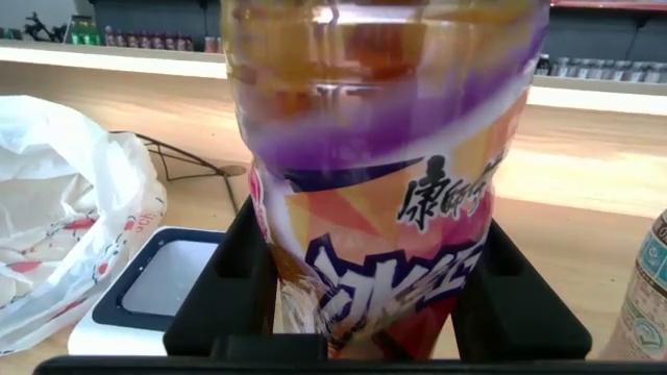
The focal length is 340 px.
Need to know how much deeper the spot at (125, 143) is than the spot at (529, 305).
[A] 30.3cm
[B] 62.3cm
[A]
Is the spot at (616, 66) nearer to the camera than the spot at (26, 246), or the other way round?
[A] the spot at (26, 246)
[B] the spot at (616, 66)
[A]
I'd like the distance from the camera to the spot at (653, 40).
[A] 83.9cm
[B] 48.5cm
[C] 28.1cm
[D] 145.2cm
[D]
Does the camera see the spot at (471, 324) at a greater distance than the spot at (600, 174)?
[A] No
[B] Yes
[A]
